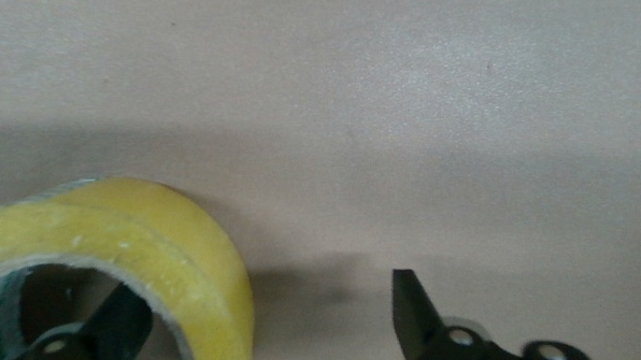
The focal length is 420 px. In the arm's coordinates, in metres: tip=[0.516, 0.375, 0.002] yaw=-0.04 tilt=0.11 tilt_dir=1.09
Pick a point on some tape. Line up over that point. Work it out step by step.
Tape: at (113, 222)
Going straight down, the gripper lands at: (271, 278)
Gap right in the image ~ -0.043 m
Gap up in the image ~ 0.034 m
Image right, in the arm's axes = (cos(yaw), sin(yaw)) = (cos(-0.04), sin(-0.04)) = (0.999, -0.040)
Image up, in the arm's axes = (-sin(yaw), cos(yaw)) = (0.040, 0.999)
Move = gap right * image right + gap up * image up = -0.043 * (0.999, -0.040) + 0.034 * (0.040, 0.999) = (-0.042, 0.036) m
Target = tip + move = (0.516, 0.375) + (-0.042, 0.036) = (0.474, 0.411) m
Distance to move = sqrt((-0.042)**2 + 0.036**2) = 0.055 m
Lined up to begin with (within 0.02 m)? 0.055 >= 0.02, so no
